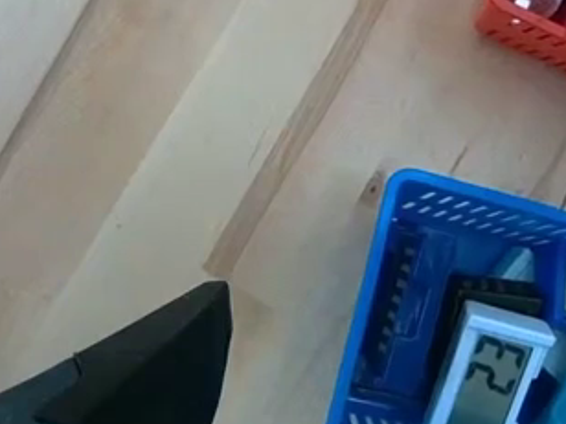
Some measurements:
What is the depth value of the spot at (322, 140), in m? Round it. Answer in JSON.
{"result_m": 0.26}

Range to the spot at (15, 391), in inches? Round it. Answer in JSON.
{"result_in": 3}

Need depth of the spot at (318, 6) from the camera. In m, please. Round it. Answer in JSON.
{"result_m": 0.26}

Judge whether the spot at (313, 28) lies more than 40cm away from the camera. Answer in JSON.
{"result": false}

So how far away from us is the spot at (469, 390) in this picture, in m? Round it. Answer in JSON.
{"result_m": 0.23}

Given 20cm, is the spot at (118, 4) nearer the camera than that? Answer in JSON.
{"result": false}

